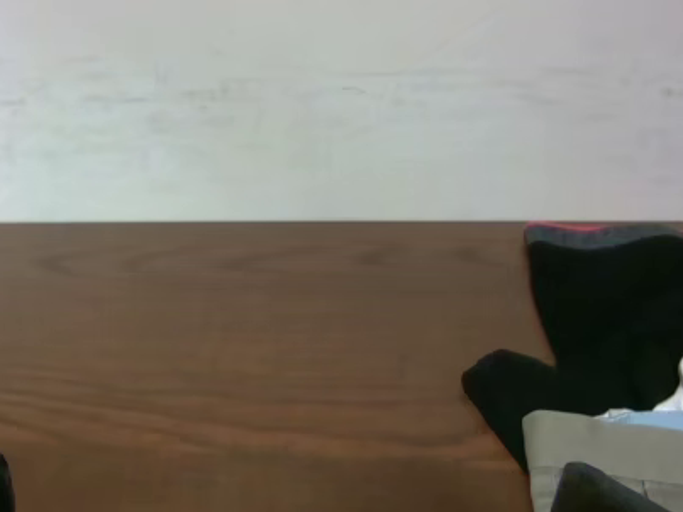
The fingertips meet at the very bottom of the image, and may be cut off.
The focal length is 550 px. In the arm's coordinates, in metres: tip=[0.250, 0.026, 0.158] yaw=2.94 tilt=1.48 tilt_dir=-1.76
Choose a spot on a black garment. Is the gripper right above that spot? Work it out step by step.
Black garment: at (627, 314)
Spot straight below the gripper: below the image
Gap right in the image ~ 0.238 m
Gap up in the image ~ 0.289 m
Image right, in the arm's axes = (cos(yaw), sin(yaw)) = (cos(2.94), sin(2.94)) = (-0.980, 0.200)
Image up, in the arm's axes = (-sin(yaw), cos(yaw)) = (-0.200, -0.980)
Move = gap right * image right + gap up * image up = 0.238 * (-0.980, 0.200) + 0.289 * (-0.200, -0.980) = (-0.291, -0.236) m
Goal = tip + move = (0.250, 0.026) + (-0.291, -0.236) = (-0.041, -0.210) m
Distance to move = sqrt((-0.291)**2 + (-0.236)**2) = 0.375 m
Lined up (within 0.02 m)? 0.375 >= 0.02, so no
